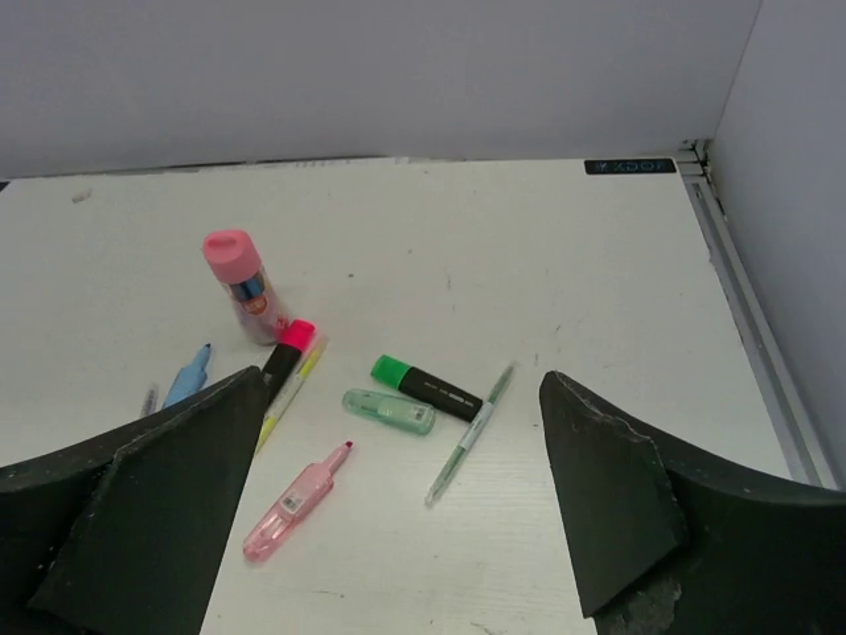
Looking at this frame, how far are the fingertips from the blue pen at (192, 376) in inches?
My estimate: 16.3 inches.

left or right of the jaws: the pink-capped cylinder at (230, 252)
The answer is left.

What direction, left or right, puts the gripper in line with the black marker at (394, 373)?
left

